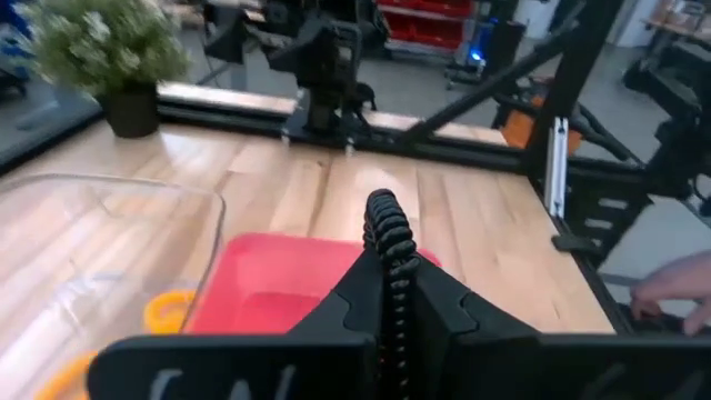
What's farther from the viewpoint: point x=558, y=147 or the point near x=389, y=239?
Point x=558, y=147

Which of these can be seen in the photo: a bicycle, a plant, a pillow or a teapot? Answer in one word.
Plant

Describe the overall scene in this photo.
A wooden tabletop with a dark frame stands in what looks like a workshop or lab, with a clear container and a brightly coloured one on it. A potted plant sits at the back left, and black equipment is visible behind the table. Part of a person's hand shows at the right edge.

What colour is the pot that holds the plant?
The pot is black.

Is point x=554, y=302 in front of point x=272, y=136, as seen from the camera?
Yep

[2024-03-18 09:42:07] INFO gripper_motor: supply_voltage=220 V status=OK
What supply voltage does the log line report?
The log line reports a supply voltage of 220 V.

